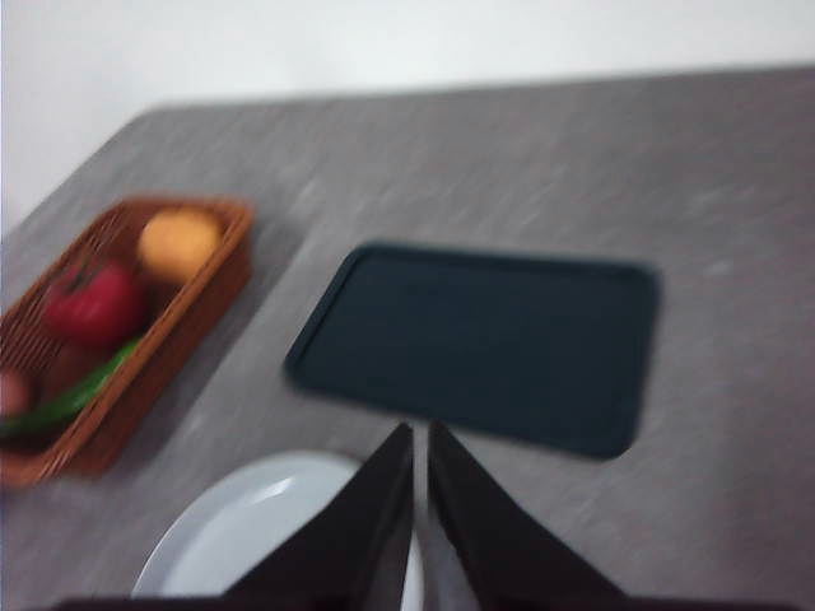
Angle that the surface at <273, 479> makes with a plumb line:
54°
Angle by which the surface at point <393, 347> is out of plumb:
90°
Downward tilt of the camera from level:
46°
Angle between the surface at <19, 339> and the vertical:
14°
